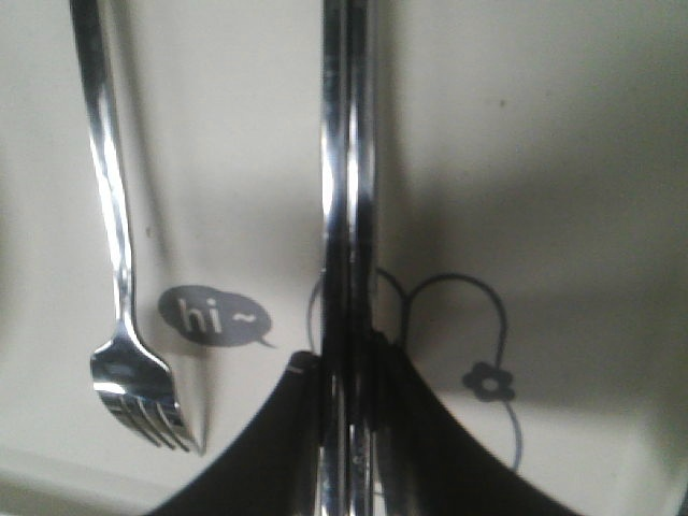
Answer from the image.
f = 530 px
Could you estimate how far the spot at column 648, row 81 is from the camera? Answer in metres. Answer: It's about 0.098 metres away.
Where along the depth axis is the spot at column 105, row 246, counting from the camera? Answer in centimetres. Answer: It's 14.2 centimetres away.
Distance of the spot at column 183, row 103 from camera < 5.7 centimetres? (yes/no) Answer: No.
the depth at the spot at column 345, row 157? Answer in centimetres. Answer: It's about 11.0 centimetres away.
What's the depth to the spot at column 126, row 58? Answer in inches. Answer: It's 4.8 inches away.
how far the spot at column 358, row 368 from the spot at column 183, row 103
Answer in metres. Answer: That's roughly 0.073 metres.
